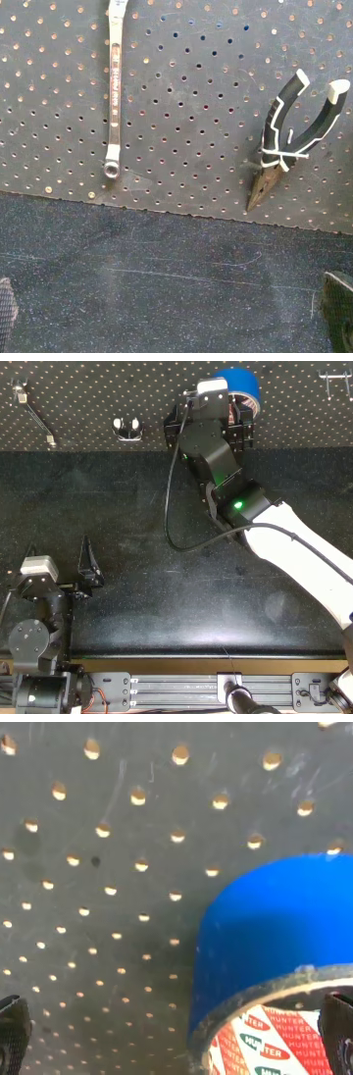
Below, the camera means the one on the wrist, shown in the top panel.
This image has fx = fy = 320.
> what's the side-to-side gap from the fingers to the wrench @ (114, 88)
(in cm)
6.0 left
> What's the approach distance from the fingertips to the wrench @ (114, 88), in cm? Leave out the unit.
24.2
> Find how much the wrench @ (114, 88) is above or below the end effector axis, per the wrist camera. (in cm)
1.3 up
